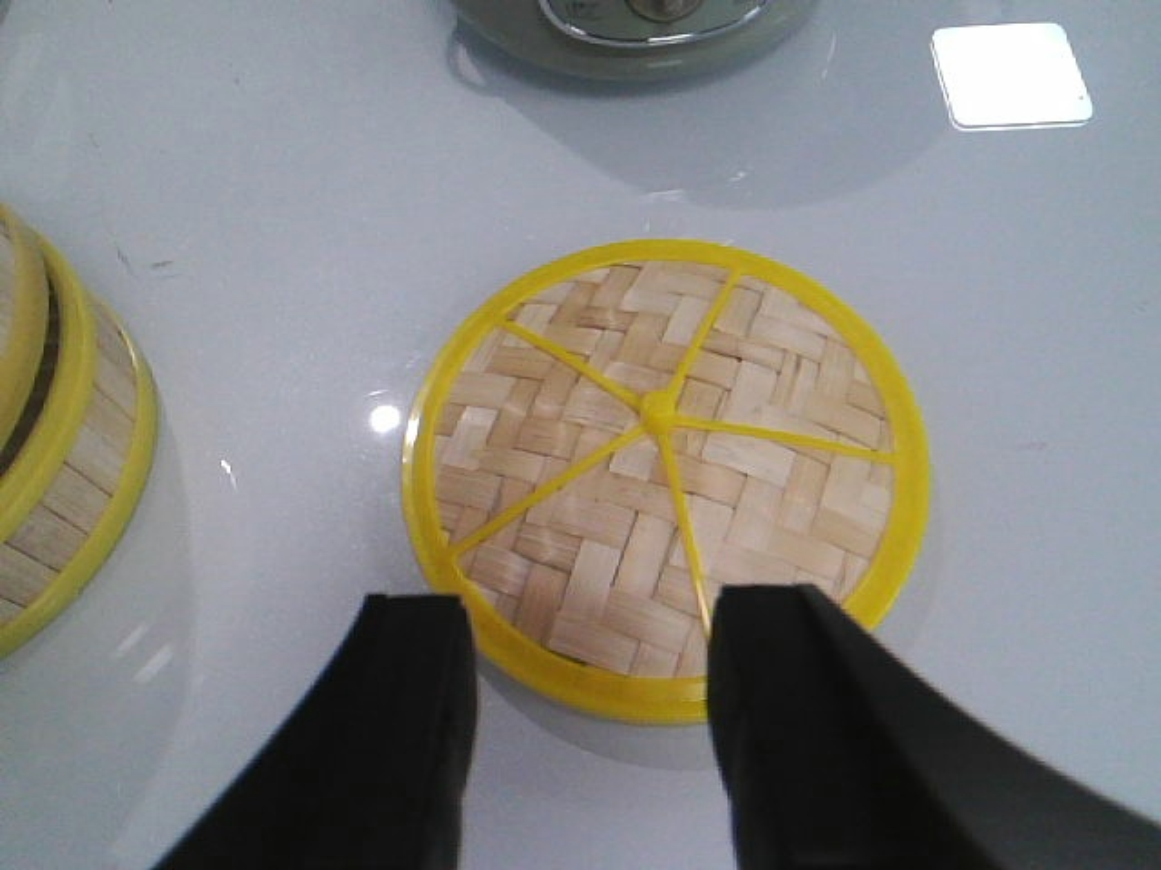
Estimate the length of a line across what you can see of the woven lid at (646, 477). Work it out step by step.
Real size: about 21.6 cm
Opposite edges: (445, 588), (884, 348)
Apparent size = sqrt((884 - 445)^2 + (588 - 348)^2) = 500 px
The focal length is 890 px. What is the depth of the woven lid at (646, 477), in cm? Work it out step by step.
Distance from the camera = focal length * real size / apparent size = 890 * 21.6 / 500 = 38.4 cm
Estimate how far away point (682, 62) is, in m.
0.473
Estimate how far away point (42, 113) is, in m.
0.530
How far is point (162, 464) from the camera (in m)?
0.409
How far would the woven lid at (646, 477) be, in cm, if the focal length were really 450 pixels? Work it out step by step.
Distance from the camera = focal length * real size / apparent size = 450 * 21.6 / 500 = 19.4 cm
